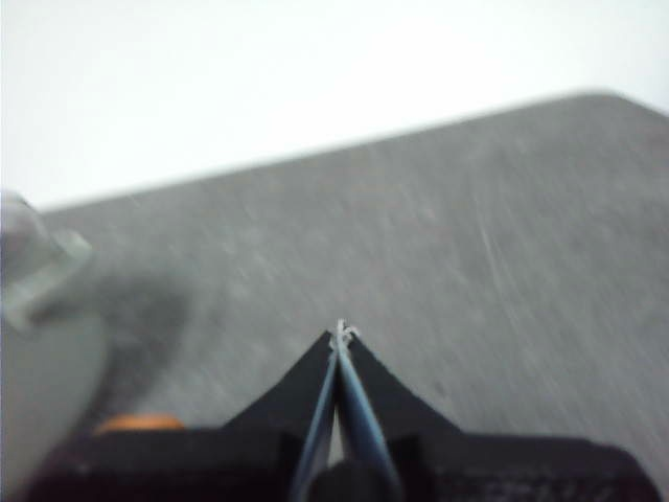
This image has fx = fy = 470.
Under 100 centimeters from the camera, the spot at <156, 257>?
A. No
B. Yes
B.
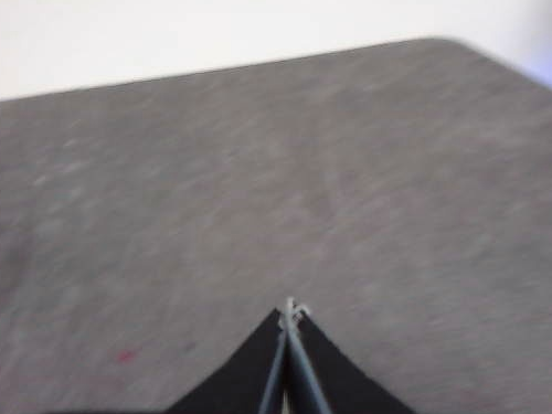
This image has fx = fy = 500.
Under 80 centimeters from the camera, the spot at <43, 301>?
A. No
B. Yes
B.
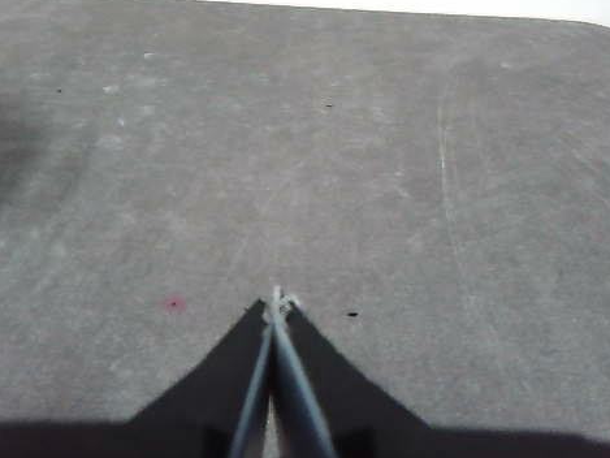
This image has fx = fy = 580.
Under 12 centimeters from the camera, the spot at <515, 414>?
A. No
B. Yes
A.
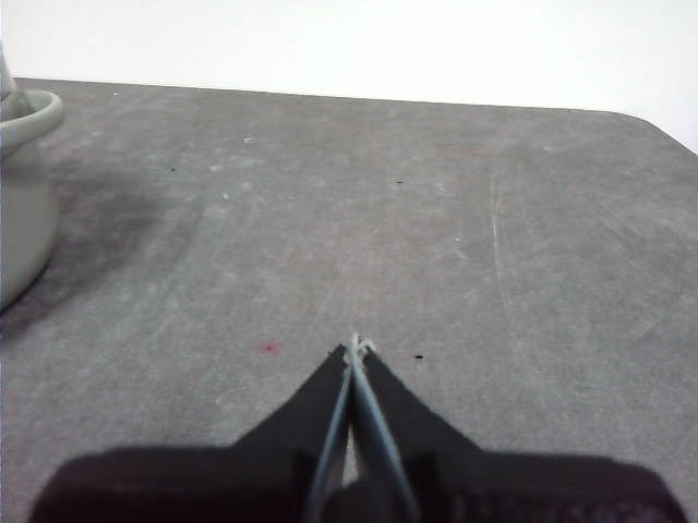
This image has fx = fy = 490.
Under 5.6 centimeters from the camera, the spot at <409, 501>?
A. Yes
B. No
B.
